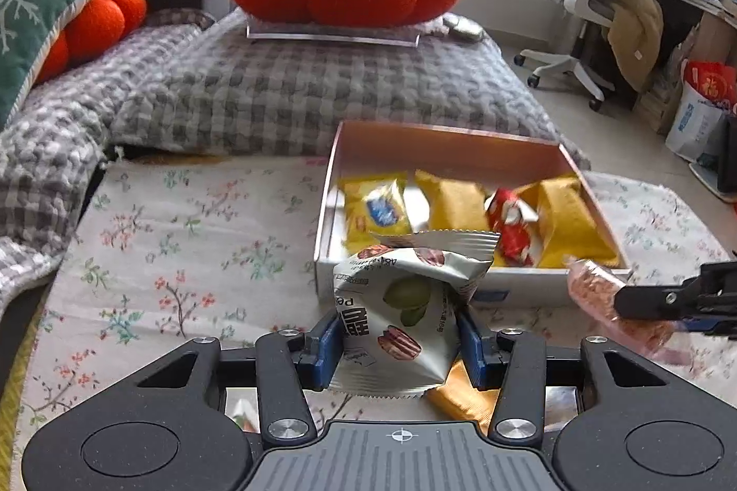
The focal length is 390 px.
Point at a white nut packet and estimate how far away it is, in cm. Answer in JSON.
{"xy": [397, 293], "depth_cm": 12.5}
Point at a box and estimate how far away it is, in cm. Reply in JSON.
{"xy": [490, 159], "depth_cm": 42.8}
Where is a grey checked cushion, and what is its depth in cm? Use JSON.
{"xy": [230, 93], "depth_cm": 38.4}
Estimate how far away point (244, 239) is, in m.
0.314
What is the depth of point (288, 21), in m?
0.464
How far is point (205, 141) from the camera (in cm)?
38.3
